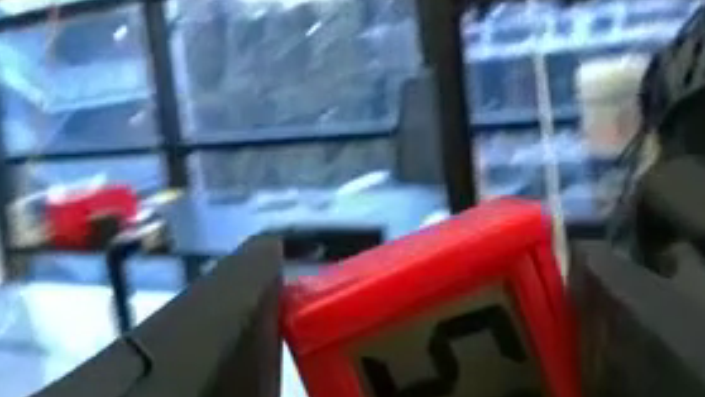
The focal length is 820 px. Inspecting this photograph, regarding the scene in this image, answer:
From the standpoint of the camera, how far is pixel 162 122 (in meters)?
4.287

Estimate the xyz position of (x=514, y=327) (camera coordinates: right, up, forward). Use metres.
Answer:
(0.019, -0.015, 0.099)

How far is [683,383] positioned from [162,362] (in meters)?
0.046

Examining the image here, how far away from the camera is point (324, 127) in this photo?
12.617ft

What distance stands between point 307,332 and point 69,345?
408.0 cm

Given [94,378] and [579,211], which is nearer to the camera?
[94,378]

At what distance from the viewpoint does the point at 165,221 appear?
8.273 feet

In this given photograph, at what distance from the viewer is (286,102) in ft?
12.824

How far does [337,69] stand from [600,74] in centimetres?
253.7

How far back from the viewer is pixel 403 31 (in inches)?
138.76

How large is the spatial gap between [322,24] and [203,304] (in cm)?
371.1

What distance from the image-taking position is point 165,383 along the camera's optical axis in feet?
0.222

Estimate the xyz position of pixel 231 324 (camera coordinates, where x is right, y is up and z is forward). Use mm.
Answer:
(-12, -12, 79)

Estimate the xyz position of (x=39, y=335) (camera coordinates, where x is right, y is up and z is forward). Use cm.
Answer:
(-154.1, -66.5, 406.6)

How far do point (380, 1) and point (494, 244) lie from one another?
3549 millimetres

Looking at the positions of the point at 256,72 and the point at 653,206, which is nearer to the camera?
the point at 653,206

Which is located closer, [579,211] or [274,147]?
[579,211]

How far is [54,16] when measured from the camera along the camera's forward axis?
4431 mm

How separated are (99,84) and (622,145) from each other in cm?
365.8

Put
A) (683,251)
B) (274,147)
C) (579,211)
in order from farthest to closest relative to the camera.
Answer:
(274,147) → (579,211) → (683,251)

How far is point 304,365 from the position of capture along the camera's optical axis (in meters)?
0.099

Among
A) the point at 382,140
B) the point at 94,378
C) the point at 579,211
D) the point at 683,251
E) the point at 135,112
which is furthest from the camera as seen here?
the point at 135,112

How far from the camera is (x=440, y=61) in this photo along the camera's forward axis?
1085 millimetres
